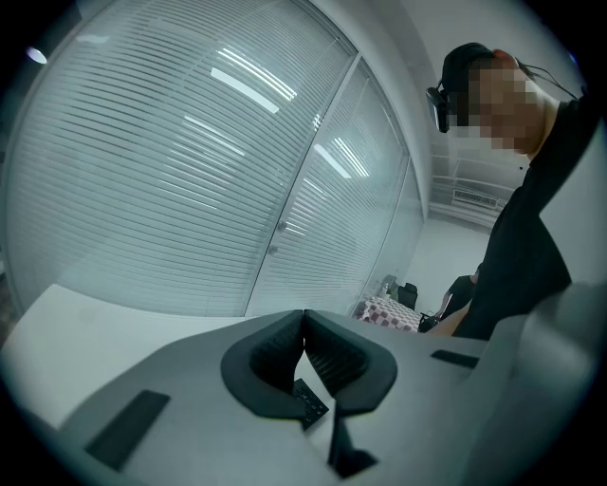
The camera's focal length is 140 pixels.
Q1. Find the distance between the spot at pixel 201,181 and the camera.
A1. Approximately 36.6 centimetres.

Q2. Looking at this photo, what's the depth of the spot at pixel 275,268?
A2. 64.4 centimetres, roughly.

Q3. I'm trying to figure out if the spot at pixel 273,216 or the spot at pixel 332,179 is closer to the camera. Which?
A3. The spot at pixel 273,216, I think.

